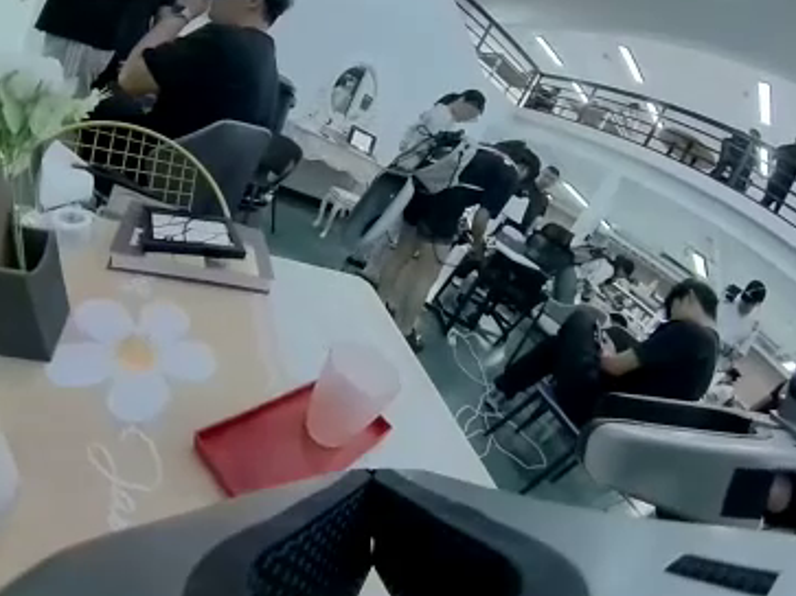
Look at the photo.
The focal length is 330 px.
Question: Edge to edge, how wide is the cup at (349, 393)?
A. 0.12 m B. 0.07 m C. 0.04 m
Answer: B. 0.07 m

Question: Checking: how far is the cup at (349, 393) from my camera right now?
A. 0.49 m B. 0.81 m C. 0.29 m
Answer: C. 0.29 m

Question: How much does the cup at (349, 393) measure along its longest side?
A. 0.11 m B. 0.22 m
Answer: A. 0.11 m

